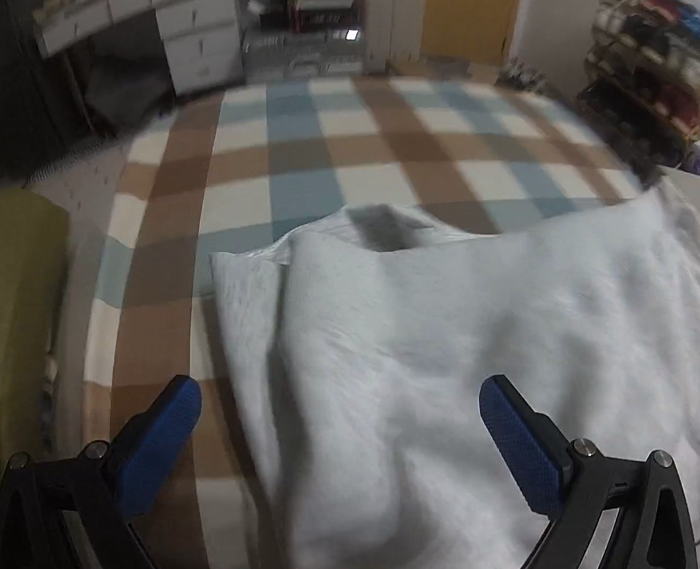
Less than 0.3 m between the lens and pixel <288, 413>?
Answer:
Yes.
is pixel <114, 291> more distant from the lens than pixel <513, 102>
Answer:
No.
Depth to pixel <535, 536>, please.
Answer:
0.105 m.
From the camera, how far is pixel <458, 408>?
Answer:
0.143 m.
